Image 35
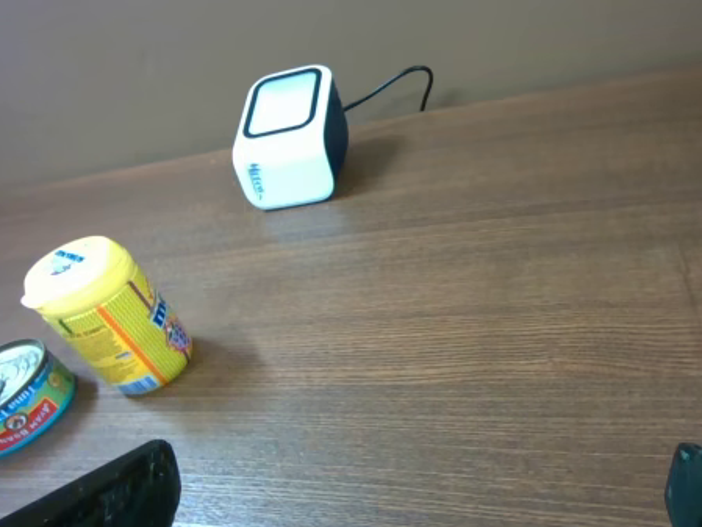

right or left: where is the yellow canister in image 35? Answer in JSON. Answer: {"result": "left"}
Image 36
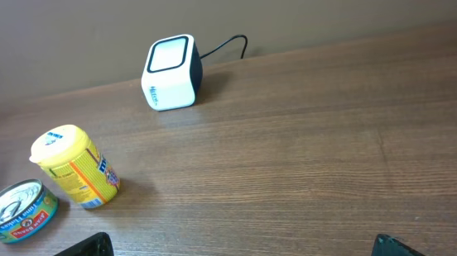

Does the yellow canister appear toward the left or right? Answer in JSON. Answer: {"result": "left"}
